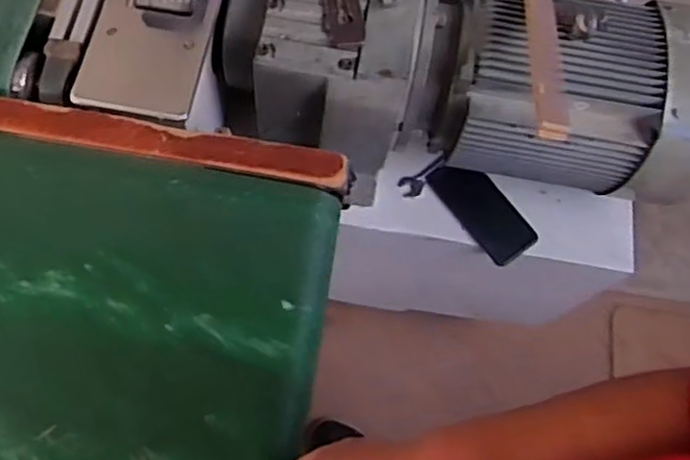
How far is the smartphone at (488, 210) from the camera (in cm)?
110.7
